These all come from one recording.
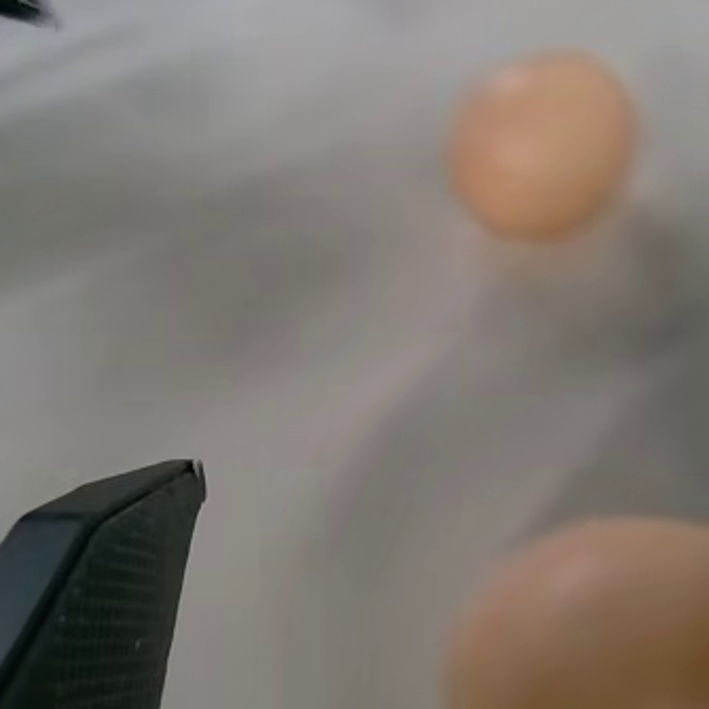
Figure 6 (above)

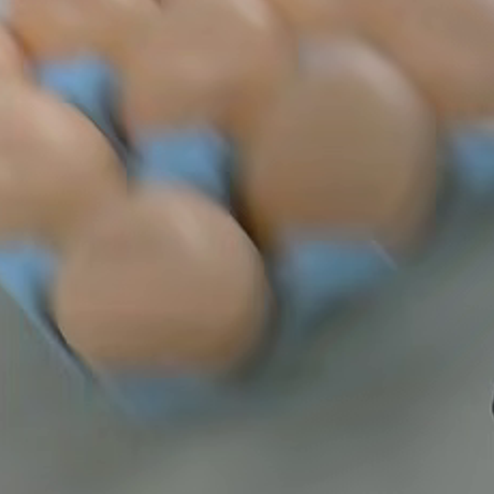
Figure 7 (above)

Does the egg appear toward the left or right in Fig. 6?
right

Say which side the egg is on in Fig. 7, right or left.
left

